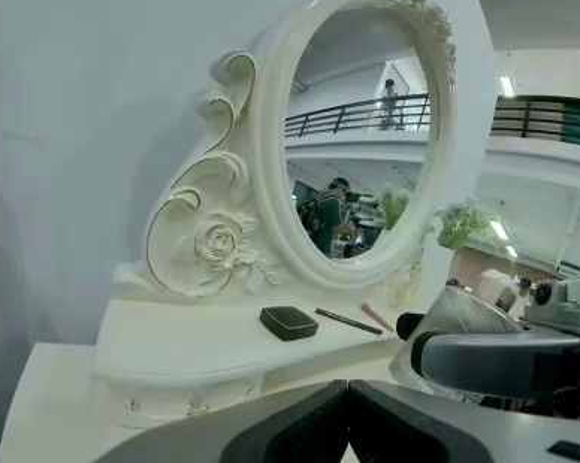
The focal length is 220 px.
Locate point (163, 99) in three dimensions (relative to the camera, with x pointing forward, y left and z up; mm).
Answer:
(294, 179, 185)

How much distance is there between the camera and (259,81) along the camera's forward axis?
0.264m

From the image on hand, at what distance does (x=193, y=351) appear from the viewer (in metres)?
0.204

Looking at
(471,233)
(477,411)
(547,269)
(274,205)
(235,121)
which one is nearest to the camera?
(477,411)

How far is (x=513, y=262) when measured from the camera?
357.3 centimetres

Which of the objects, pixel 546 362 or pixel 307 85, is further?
pixel 307 85

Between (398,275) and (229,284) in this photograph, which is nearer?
(229,284)

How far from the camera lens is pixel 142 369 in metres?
0.159

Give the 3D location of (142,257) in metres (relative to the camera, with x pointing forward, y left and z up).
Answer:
(0.255, 0.174, -0.025)

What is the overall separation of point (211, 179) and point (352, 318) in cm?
34.2

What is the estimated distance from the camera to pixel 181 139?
0.298 m

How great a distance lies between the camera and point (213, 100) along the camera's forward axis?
250 mm

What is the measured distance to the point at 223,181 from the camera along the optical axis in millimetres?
284

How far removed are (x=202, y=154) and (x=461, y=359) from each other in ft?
0.993

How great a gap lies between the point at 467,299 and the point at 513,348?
49mm

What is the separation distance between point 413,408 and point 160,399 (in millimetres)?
223

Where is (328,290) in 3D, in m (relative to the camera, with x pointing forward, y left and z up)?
(0.410, -0.070, -0.111)

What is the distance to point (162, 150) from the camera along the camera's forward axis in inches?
11.93

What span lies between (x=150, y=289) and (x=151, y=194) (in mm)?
126

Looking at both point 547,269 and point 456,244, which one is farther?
point 547,269

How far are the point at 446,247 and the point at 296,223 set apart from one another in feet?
1.333

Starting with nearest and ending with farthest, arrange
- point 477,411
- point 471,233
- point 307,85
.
point 477,411
point 471,233
point 307,85

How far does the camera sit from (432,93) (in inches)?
19.41
